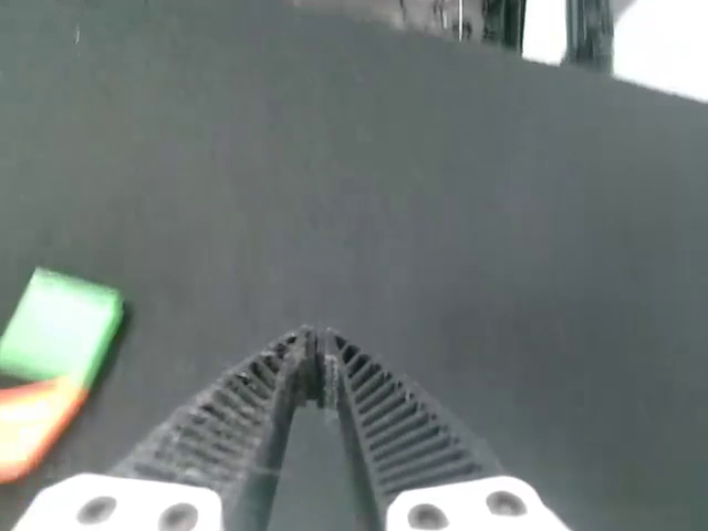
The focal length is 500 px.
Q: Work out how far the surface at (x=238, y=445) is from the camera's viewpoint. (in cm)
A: It's 8.6 centimeters away.
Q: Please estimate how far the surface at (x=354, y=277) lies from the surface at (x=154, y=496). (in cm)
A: roughly 15.2 centimeters
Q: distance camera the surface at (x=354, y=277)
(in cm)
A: 22.0 centimeters or so.
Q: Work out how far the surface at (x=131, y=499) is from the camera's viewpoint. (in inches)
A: 2.9 inches.
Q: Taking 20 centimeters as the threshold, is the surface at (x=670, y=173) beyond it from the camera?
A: yes
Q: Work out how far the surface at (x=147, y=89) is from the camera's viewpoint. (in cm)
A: The camera is 23.1 centimeters from the surface at (x=147, y=89).
